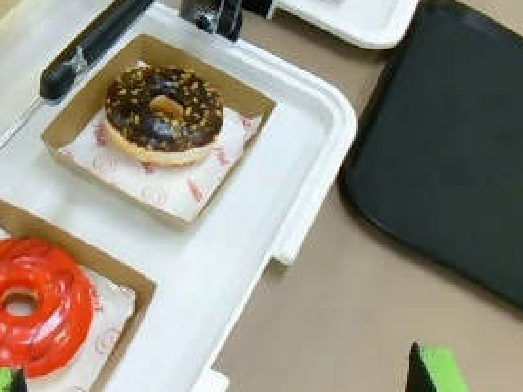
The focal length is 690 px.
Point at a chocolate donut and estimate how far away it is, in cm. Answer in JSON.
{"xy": [162, 117], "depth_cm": 52.1}
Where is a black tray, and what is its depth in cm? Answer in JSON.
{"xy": [480, 160], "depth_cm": 59.0}
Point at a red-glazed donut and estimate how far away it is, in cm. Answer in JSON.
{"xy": [40, 341], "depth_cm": 39.3}
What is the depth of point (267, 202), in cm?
52.1
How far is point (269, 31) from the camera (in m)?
0.64
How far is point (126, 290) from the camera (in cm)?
44.7
